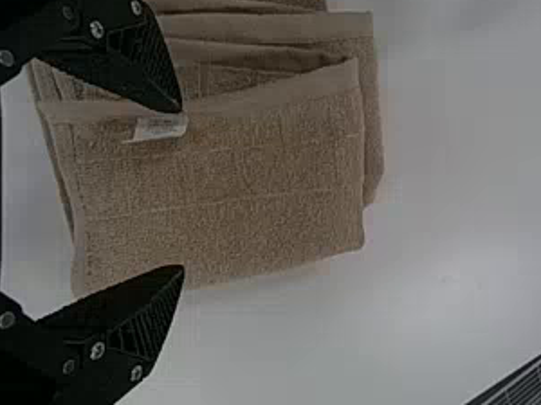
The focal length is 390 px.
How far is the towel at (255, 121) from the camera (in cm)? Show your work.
Physical span ~ 19.8 cm
Opposite edges: (47, 139), (376, 112)
Span in pixels = sqrt((376 - 47)**2 + (139 - 112)**2) = 330 px
Depth = focal length * physical span / span in pixels = 390 * 19.8 / 330 = 23.4 cm
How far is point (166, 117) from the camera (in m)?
0.23
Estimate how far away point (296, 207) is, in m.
0.25
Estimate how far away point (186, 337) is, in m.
0.27
